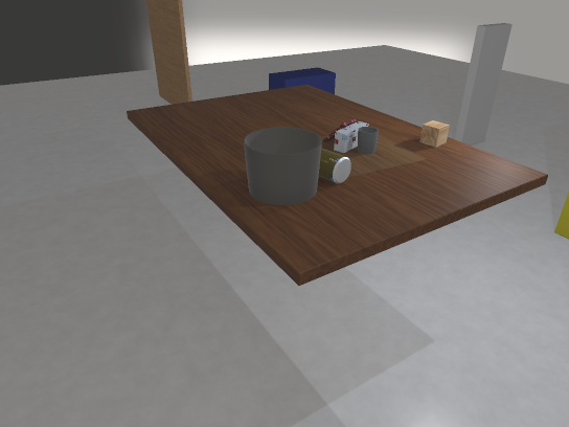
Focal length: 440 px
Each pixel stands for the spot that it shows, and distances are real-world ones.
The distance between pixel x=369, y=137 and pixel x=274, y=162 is 387 mm.
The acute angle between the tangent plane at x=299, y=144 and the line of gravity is 3 deg.
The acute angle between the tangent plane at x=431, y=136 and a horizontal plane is 90 deg.
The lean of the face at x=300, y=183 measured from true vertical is 4 deg.
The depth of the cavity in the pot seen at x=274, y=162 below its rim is 116 mm.
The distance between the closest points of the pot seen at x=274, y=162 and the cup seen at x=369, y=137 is 222 mm.
